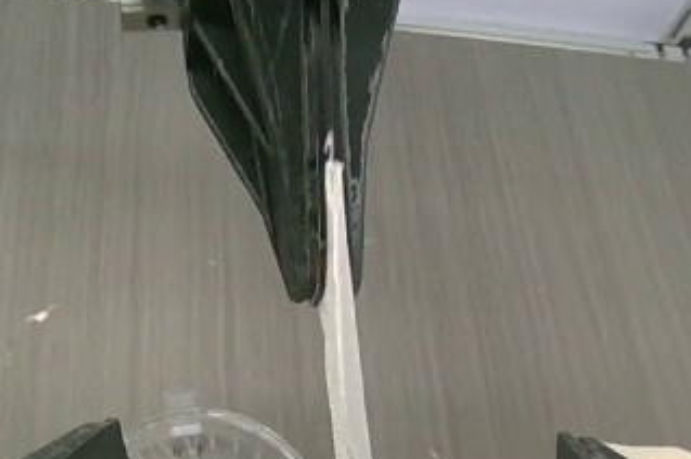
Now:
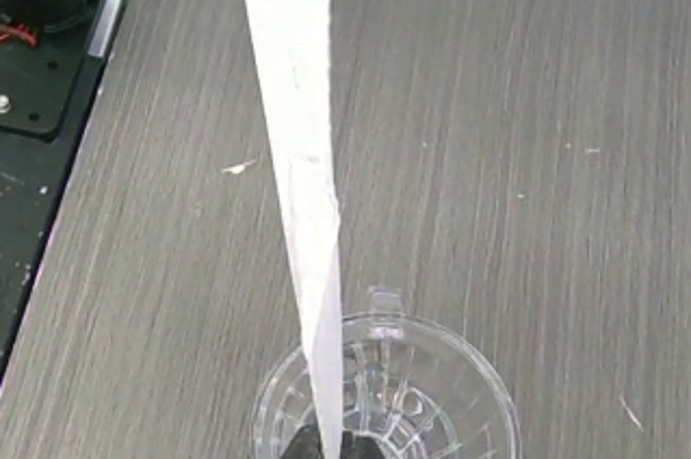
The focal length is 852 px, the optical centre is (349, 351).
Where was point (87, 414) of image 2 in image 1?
out of view
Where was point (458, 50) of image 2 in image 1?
[229, 177]
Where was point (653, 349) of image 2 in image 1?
[450, 403]
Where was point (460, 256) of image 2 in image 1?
[263, 355]
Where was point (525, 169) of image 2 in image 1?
hidden
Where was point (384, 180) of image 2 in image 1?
[181, 301]
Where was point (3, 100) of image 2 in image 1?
out of view
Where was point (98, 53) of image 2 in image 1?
out of view
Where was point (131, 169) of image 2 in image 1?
out of view
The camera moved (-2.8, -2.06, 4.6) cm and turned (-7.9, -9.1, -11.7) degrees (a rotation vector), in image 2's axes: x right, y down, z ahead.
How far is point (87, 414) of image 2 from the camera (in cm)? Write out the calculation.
Match in image 1: out of view, so can't triangulate
Estimated depth ≈ 48.4 cm
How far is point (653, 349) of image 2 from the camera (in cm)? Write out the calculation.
Match in image 1: (450, 403)
Lens distortion: small
With the camera's turn undone = (450, 403) rotated by (7.9, 9.1, 11.7) degrees = (589, 320)
Parallax in x = 589 - 653 = -64 px
Pixels from centre = 589 - 349 = 240 px
Depth = (focal length × move right - pixels from centre × move ahead) / parallax = (852 × (-2.8) - 240 × 4.6) / (-64) = (-2385.6 - 1104) / (-64) = -3489.6 / (-64) = 54.5 cm
